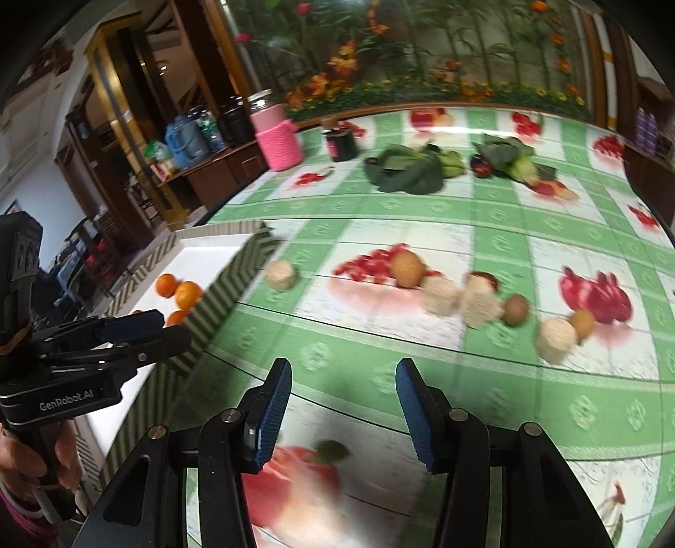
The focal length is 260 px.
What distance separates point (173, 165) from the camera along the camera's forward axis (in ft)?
4.573

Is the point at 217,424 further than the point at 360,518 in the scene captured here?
No

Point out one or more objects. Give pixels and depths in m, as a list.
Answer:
- brown round fruit [406, 269]: 0.188 m
- tray [220, 280]: 0.223 m
- oranges [188, 295]: 0.239 m

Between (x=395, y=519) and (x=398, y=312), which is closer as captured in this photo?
(x=395, y=519)

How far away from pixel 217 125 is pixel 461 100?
1.316 m

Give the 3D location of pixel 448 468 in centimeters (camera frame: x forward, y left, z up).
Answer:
(5.7, -3.0, -4.7)

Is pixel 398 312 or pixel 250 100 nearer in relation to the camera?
pixel 398 312

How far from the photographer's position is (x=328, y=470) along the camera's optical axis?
127 millimetres

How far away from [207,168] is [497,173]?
1.546 meters

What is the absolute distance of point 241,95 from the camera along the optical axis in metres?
1.036

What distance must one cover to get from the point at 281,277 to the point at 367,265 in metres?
0.078

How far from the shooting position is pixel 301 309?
0.218m

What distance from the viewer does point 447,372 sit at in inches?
5.88

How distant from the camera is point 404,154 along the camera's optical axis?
1.009 feet

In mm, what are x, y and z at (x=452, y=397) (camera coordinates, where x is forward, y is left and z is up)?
(138, -67, -58)

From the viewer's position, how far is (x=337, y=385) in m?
0.164

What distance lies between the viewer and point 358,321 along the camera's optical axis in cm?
19.4
